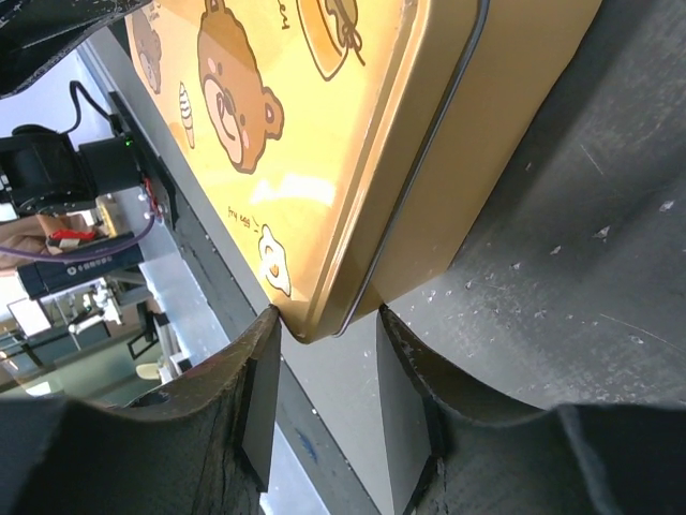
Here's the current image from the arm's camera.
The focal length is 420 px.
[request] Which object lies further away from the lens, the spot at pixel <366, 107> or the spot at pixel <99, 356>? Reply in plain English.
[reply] Of the spot at pixel <366, 107> and the spot at pixel <99, 356>, the one with the larger depth is the spot at pixel <99, 356>.
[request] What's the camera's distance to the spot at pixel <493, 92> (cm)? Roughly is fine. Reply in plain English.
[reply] The camera sees the spot at pixel <493, 92> at a depth of 9 cm.
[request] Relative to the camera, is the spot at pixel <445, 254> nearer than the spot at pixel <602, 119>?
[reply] No
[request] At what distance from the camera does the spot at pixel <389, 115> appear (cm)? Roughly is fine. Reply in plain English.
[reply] The depth of the spot at pixel <389, 115> is 8 cm.
